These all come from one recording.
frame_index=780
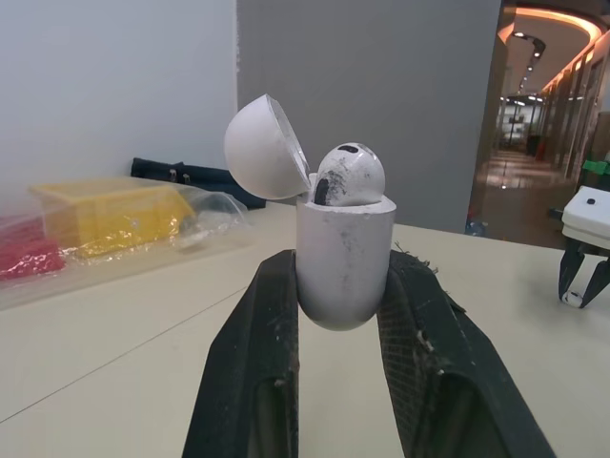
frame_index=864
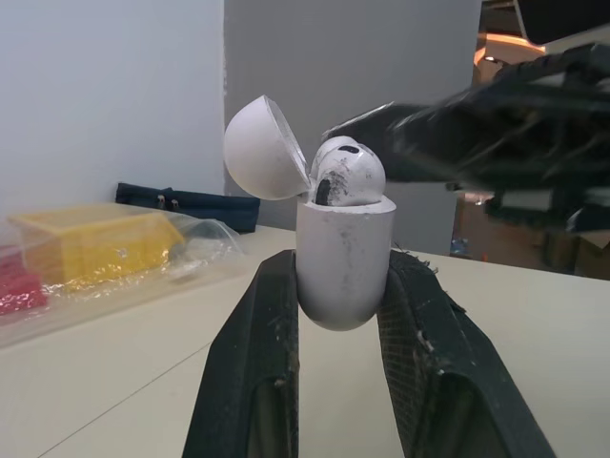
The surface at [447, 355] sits 0.060 metres from the camera.
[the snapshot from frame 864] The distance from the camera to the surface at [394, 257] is 0.084 metres.
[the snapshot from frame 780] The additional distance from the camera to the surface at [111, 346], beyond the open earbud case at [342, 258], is 0.193 metres.
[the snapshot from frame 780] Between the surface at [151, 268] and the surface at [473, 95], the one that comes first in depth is the surface at [151, 268].
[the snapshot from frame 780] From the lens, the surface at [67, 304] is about 0.323 metres away.
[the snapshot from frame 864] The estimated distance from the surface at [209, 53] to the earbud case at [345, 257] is 0.886 metres.
